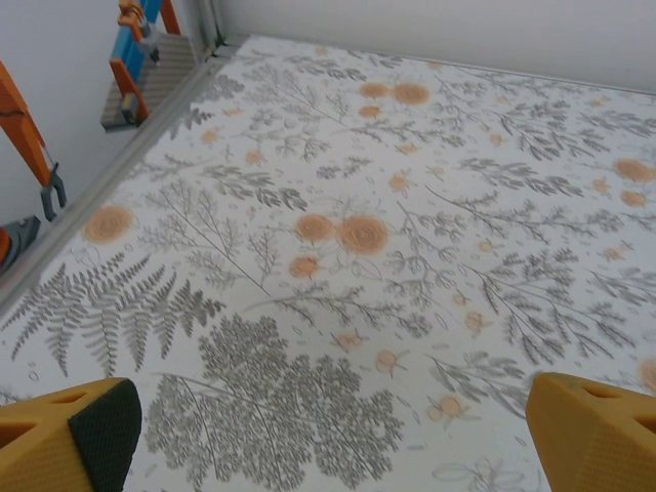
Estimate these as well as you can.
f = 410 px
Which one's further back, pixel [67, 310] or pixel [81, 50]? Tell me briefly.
Pixel [81, 50] is further.
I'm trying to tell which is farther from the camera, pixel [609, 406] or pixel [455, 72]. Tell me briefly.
Pixel [455, 72] is farther.
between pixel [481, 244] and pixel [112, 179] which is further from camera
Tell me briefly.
Pixel [112, 179] is the more distant one.
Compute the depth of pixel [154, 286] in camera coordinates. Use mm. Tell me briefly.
Looks like 306 millimetres.
